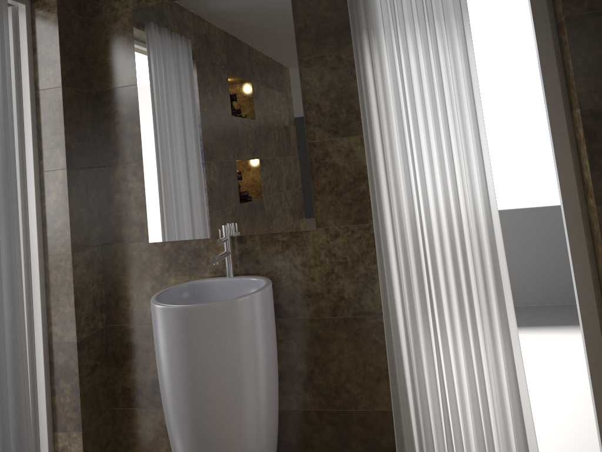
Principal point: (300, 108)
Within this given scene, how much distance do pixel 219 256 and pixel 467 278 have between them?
0.96m

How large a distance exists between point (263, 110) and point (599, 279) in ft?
4.81

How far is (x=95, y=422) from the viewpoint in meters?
2.15

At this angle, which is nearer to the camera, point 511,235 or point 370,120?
point 370,120

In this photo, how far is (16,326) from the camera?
175cm

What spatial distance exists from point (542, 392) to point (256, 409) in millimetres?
1845

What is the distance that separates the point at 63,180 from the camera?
218cm

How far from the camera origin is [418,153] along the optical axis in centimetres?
198

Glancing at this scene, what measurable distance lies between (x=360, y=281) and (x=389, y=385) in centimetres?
40

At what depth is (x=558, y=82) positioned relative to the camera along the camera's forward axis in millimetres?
2011

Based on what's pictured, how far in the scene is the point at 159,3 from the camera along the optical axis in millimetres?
2358

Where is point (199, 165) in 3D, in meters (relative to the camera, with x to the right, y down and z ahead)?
(-0.45, 0.25, 2.24)

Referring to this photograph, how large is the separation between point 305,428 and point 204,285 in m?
0.70

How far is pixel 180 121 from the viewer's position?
2276 millimetres

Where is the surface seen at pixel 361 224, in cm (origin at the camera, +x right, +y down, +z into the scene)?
(24, 47, 206)

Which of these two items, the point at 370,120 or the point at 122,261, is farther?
the point at 122,261

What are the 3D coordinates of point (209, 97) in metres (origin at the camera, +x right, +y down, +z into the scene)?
(-0.40, -0.05, 2.25)

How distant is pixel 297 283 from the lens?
210cm

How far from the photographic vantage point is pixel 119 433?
7.35 ft

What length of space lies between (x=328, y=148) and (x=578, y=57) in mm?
1014

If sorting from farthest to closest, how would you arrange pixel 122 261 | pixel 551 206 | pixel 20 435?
pixel 551 206, pixel 122 261, pixel 20 435

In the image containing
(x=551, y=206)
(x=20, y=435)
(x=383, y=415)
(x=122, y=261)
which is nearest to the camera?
(x=20, y=435)

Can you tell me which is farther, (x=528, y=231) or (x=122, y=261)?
(x=528, y=231)
